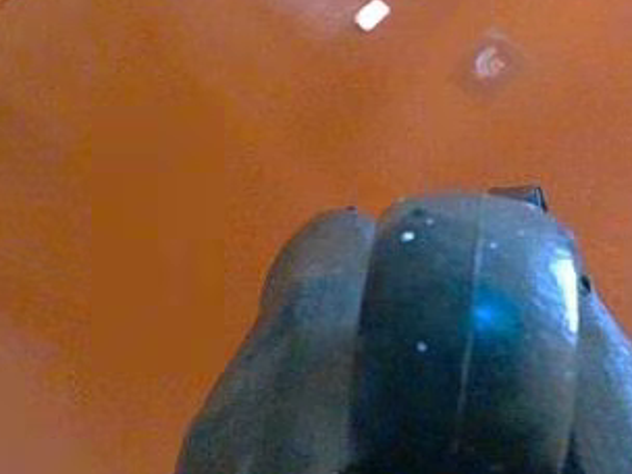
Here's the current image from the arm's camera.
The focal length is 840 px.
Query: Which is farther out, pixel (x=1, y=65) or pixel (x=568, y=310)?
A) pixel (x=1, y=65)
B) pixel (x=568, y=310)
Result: A
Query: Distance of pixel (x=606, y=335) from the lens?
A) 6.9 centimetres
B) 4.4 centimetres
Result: A
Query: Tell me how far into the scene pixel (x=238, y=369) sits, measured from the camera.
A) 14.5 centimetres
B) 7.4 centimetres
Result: B
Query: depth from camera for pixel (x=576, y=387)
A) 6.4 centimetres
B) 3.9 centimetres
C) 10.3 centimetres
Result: A
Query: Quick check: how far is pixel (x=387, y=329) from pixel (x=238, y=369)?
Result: 2.0 centimetres
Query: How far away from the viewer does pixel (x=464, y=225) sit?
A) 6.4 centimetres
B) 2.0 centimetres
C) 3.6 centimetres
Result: A
